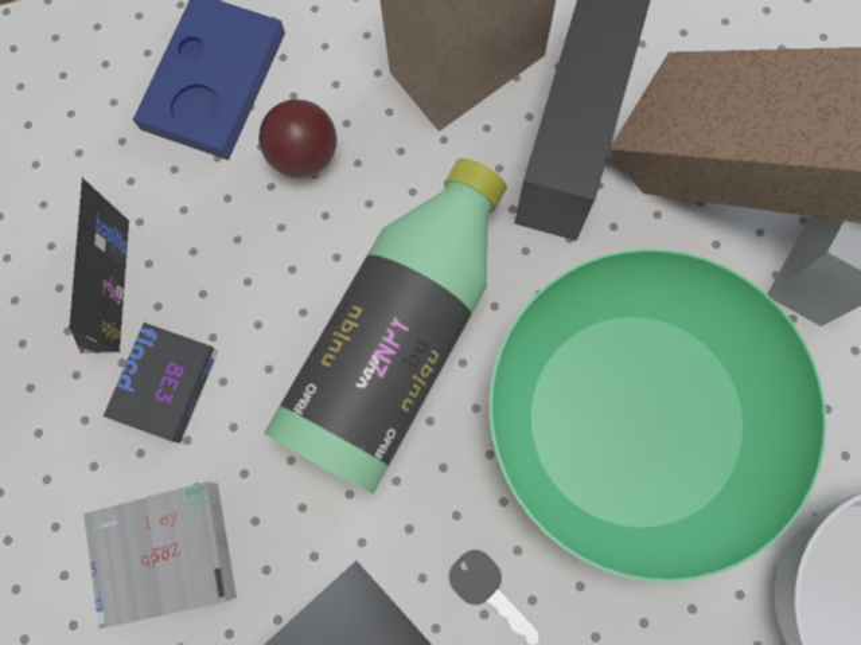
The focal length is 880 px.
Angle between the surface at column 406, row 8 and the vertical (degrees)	0
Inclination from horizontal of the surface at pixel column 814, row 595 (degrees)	0
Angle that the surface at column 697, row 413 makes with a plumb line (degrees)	90
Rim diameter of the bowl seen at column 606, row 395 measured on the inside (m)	0.15
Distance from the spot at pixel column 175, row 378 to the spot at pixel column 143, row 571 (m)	0.10
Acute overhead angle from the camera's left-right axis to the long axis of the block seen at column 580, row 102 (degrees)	73
